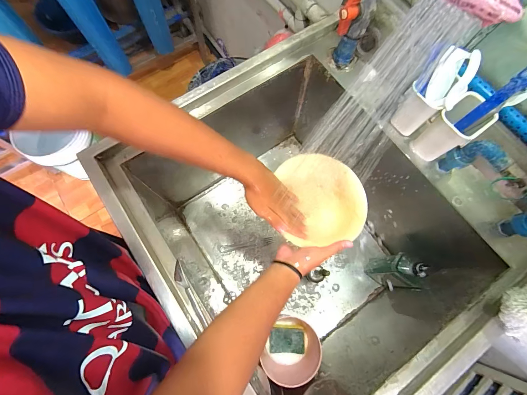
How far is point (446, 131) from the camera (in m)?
0.481
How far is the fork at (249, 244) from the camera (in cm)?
87.4
